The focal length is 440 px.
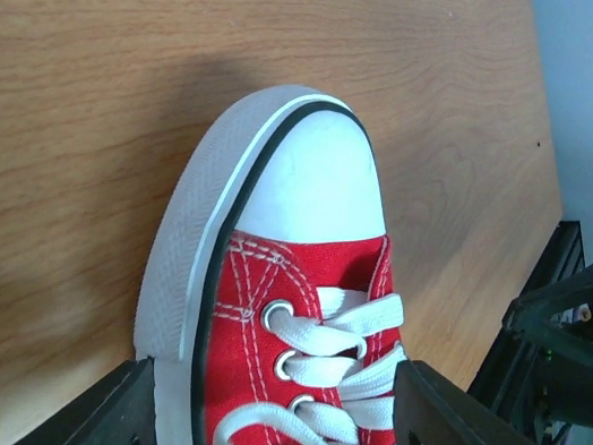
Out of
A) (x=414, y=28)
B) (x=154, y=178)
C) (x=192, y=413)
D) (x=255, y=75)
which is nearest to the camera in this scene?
(x=192, y=413)

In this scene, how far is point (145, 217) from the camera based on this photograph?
133mm

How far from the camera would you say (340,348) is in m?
0.13

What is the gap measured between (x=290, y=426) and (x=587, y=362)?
167mm

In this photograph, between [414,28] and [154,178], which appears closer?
[154,178]

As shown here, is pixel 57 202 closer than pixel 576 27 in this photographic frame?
Yes

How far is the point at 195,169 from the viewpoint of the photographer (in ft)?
0.41

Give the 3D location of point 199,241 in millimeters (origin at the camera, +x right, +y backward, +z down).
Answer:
(-25, -113, 5)

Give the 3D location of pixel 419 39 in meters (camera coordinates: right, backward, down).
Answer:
(0.079, -0.292, -0.119)

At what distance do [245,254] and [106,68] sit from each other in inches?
2.72

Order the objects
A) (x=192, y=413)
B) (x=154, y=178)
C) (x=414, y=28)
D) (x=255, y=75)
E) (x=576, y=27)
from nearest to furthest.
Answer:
1. (x=192, y=413)
2. (x=154, y=178)
3. (x=255, y=75)
4. (x=414, y=28)
5. (x=576, y=27)

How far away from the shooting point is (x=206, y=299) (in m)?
0.11

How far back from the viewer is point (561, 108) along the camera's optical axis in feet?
1.98

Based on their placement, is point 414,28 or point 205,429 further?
point 414,28

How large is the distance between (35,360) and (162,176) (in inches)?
2.50

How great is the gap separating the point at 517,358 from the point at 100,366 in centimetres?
37.8

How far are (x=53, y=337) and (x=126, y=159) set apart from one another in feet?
0.18

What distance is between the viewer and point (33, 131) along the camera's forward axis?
110mm

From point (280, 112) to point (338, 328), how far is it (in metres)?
0.07

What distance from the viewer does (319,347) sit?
0.409 ft

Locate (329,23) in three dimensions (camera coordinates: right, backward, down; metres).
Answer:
(0.016, -0.216, -0.096)

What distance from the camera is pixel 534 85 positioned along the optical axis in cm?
51.6

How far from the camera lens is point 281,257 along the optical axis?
0.12m
